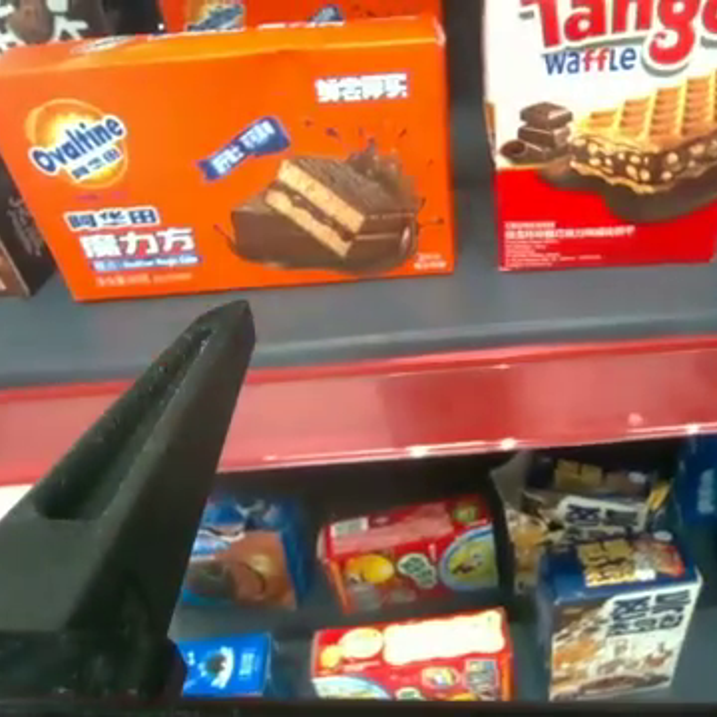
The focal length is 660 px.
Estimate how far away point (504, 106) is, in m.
0.250
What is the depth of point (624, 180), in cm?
26.7
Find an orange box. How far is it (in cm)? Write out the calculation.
Location: (226, 158)
Edges: (12, 176), (447, 143)
Size in the image = sqrt((447 - 12)^2 + (176 - 143)^2) = 436 px
Real size: about 17.4 cm
Distance = focal length * real size / size in the image = 660 * 17.4 / 436 = 26.3 cm
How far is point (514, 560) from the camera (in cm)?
60.9
